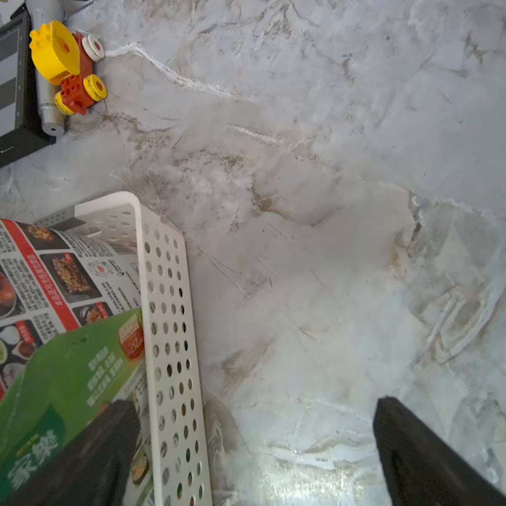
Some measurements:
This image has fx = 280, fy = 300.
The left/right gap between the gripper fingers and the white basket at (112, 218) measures 5 inches left.
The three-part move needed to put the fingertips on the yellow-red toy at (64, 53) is 9 inches left, 5 inches up and 13 inches forward.
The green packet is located 4 inches from the end effector's fingertips.
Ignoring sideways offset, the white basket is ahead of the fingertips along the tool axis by 7 inches.
